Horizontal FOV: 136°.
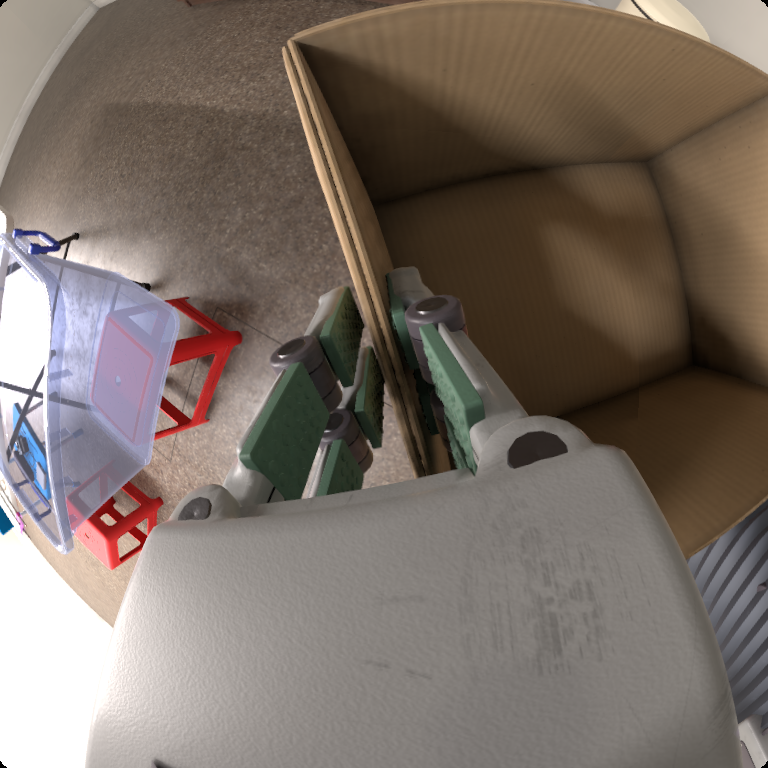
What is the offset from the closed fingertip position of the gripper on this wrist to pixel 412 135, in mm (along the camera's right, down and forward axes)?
(19, -154, 46)

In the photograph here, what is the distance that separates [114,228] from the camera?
75.6 centimetres

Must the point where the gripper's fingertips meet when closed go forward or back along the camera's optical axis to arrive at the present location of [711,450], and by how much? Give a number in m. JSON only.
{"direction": "forward", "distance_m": 0.027}

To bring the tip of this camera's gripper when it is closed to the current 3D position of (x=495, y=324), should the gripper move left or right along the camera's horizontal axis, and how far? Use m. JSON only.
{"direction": "right", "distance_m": 0.113}

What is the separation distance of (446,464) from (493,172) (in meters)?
0.285

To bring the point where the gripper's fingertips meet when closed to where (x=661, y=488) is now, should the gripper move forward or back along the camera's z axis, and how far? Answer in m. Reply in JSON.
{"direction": "forward", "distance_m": 0.028}

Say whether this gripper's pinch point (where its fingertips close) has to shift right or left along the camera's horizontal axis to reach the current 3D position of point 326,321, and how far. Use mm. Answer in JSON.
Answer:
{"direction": "left", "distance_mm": 19}

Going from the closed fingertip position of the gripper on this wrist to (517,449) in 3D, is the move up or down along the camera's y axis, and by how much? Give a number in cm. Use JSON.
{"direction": "down", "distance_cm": 2.2}

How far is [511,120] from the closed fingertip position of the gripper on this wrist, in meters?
0.201

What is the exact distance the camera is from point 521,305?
0.308 m

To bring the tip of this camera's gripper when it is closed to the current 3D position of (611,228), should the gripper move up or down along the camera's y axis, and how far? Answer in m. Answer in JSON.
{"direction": "up", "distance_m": 0.163}

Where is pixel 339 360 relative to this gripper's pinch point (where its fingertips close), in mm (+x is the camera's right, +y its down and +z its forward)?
(-14, 7, -30)

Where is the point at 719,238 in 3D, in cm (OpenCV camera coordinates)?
(35.9, -15.6, 18.6)

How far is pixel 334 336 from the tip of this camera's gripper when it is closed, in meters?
0.036

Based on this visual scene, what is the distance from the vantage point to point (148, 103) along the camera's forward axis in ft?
2.107

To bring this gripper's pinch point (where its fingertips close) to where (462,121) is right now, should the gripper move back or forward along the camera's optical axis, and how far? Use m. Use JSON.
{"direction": "forward", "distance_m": 0.035}

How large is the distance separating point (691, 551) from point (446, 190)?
1.180 ft

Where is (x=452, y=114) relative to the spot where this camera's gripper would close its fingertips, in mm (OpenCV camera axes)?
(43, -158, 25)

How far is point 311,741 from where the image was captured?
1.6 cm

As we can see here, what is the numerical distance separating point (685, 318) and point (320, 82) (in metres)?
0.458
